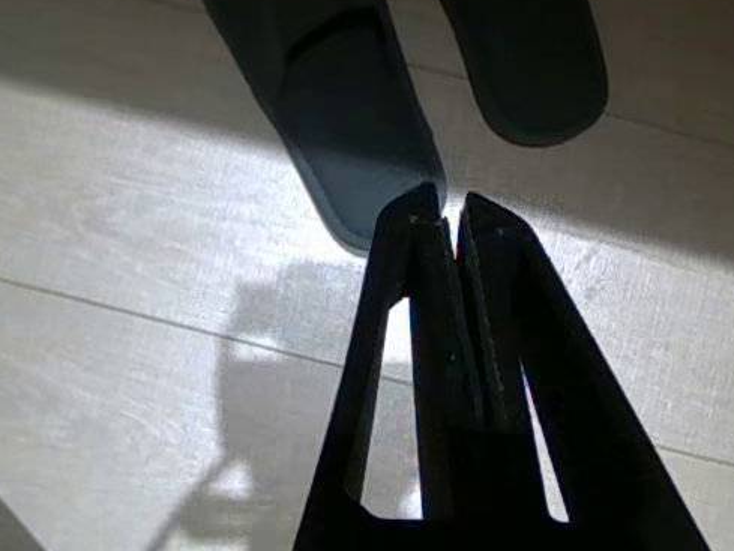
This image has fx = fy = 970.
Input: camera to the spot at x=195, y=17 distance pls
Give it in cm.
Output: 61.6 cm.
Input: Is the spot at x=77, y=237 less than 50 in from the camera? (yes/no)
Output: Yes.
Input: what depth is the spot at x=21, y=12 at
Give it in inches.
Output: 24.2 in.
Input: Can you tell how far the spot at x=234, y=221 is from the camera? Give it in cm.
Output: 60.5 cm.
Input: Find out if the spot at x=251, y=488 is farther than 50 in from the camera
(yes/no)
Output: No.
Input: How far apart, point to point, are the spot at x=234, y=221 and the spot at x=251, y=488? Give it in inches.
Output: 6.5 in.
